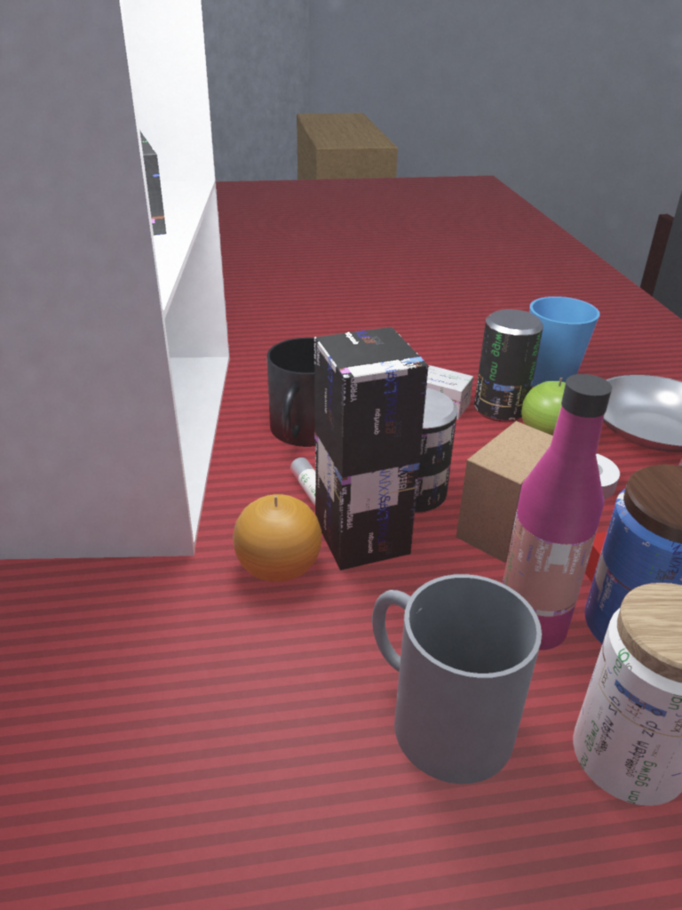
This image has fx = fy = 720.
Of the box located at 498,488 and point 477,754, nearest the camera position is point 477,754.
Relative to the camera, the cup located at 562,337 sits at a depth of 88.9 cm.
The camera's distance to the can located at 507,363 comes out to 83.3 cm.
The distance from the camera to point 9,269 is 51.4 cm.
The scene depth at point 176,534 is 66.1 cm.
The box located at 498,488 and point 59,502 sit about 38.8 cm from each other.
